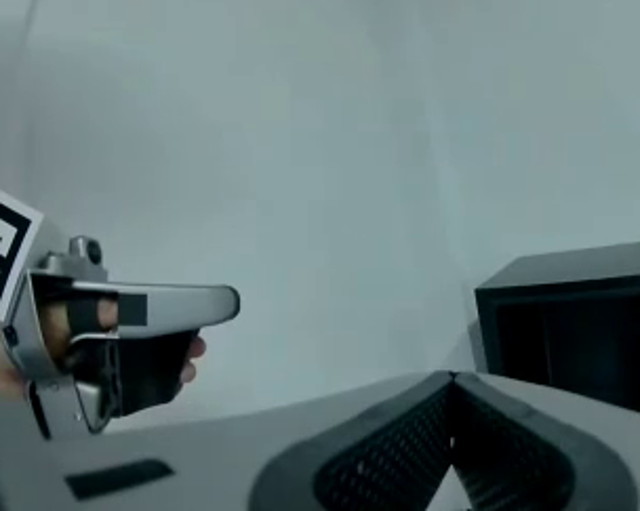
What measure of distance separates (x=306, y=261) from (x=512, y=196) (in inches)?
22.12

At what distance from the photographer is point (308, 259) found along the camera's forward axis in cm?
74.7

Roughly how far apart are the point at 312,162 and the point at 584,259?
0.668m

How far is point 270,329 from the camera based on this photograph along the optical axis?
67.1 centimetres

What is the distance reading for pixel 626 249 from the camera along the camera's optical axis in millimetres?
486

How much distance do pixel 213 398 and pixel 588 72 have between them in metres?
1.092

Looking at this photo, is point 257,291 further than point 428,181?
No

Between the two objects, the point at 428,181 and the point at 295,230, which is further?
the point at 428,181

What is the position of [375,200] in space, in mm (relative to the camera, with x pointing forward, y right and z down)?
(902, 152, -155)

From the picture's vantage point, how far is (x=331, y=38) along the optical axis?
32.33 inches

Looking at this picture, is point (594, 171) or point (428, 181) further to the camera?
point (428, 181)

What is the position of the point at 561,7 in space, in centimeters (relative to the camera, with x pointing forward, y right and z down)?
(52.2, 57.0, -67.5)

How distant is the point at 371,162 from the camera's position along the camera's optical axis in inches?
35.45

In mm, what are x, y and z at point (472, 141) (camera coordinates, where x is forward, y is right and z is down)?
(789, 412, -326)

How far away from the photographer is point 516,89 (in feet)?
2.183

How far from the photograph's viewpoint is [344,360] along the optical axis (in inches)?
30.69

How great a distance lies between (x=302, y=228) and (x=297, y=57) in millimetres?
427

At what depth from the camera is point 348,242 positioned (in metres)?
0.824

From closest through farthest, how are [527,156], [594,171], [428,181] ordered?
[594,171], [527,156], [428,181]

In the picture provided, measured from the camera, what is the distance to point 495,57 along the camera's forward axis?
2.265 feet

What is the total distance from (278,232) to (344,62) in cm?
54.4

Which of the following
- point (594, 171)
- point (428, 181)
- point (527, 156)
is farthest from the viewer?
point (428, 181)

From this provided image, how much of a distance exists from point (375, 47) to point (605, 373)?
1.231 meters
